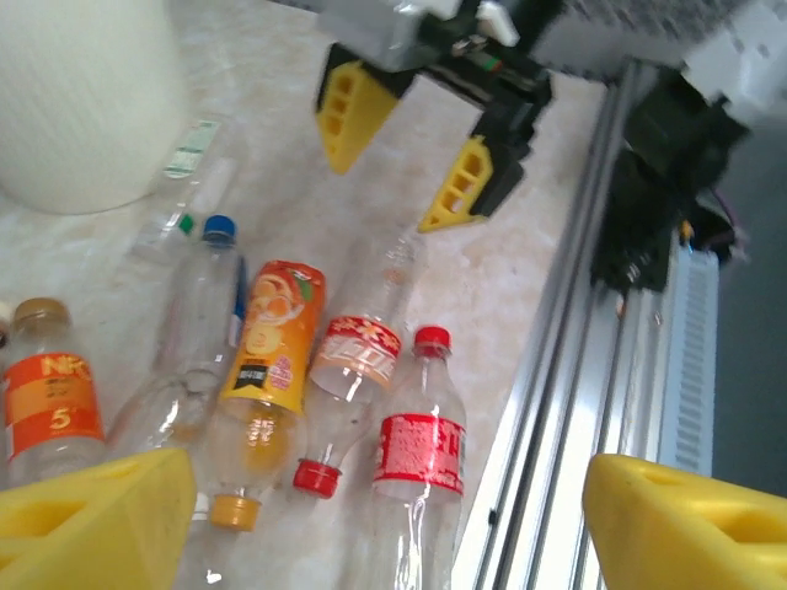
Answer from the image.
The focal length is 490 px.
**Which way must the camera pan, right or left, for the orange juice bottle at (255, 423) to arrive at the middle of the frame?**
left

**Would turning the camera left swing it toward or away from the blue-capped bottle at (167, 412)?**
toward

